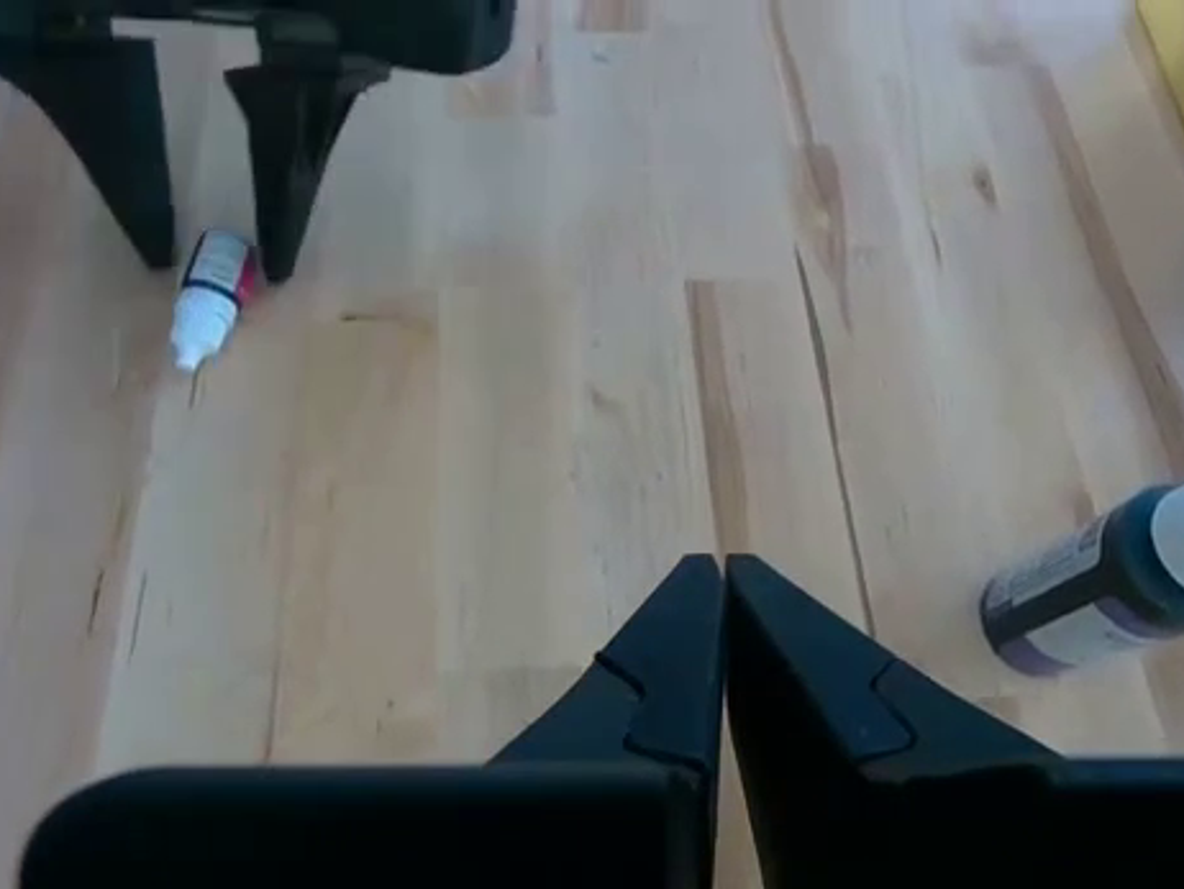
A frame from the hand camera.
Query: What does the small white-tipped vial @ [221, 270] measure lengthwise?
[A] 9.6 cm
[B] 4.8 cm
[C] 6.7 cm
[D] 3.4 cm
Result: [B] 4.8 cm
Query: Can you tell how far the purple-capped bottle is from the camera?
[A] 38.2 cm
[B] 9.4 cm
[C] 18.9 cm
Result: [C] 18.9 cm
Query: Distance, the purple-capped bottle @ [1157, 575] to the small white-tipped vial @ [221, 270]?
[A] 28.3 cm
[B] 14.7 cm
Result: [A] 28.3 cm
